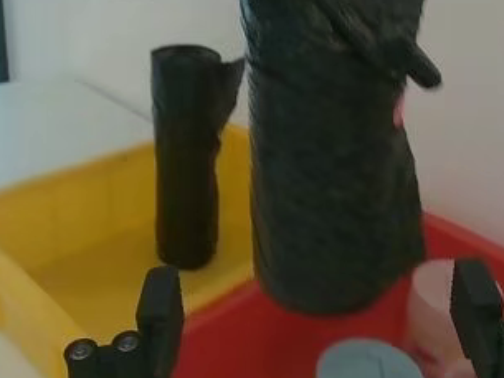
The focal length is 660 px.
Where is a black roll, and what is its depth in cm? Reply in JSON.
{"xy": [192, 85], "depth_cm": 42.0}
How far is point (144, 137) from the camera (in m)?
0.682
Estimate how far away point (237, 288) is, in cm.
36.5
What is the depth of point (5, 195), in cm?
42.9
